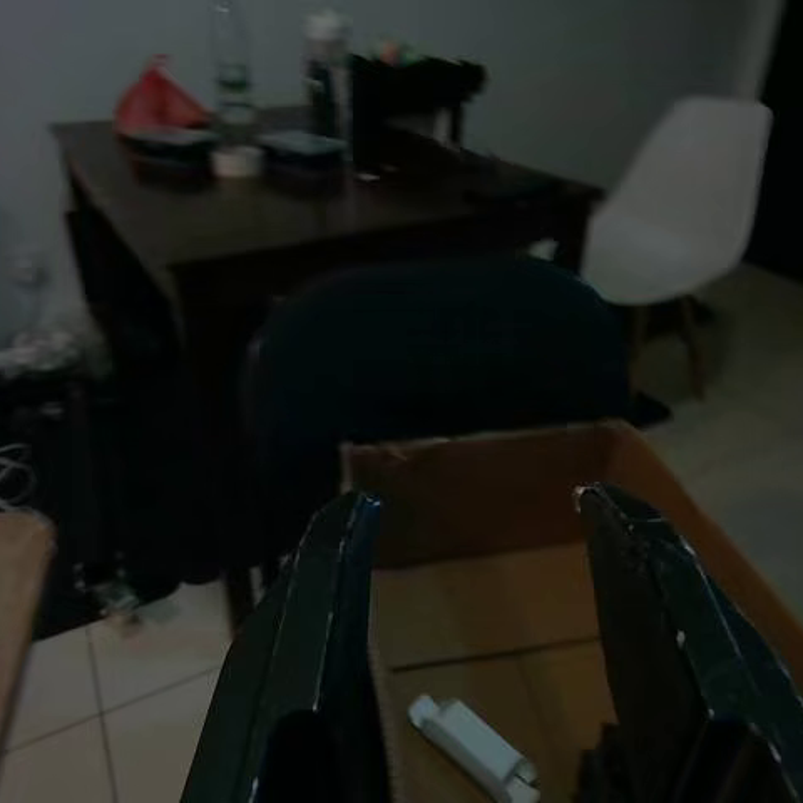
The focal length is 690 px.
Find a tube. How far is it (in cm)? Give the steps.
Position in the image: (470, 746)
Opposite edges: (461, 768), (494, 731)
Apparent size = sqrt((494 - 461)**2 + (768 - 731)**2) = 50 px
Actual size ~ 4.0 cm
Distance from the camera = focal length * actual size / apparent size = 690 * 4.0 / 50 = 55.2 cm
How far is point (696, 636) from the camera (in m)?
0.072
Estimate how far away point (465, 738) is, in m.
0.574
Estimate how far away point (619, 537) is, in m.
0.089
